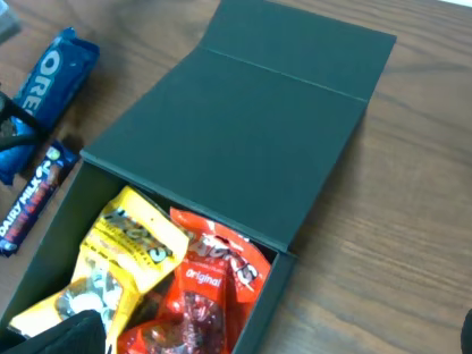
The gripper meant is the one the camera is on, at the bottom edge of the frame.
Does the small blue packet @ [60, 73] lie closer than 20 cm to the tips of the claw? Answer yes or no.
no

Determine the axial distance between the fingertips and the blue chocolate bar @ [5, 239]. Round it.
Something like 11 in.

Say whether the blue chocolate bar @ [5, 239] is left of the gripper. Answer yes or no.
yes

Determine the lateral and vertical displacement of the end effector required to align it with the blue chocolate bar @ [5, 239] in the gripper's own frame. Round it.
It's 12 in left and 5 in down in the gripper's frame.

